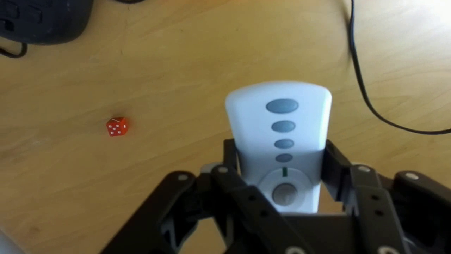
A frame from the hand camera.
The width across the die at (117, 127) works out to 2.1 cm.
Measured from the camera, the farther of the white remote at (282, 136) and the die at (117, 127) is the die.
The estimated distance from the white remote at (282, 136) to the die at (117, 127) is 19.1 cm.
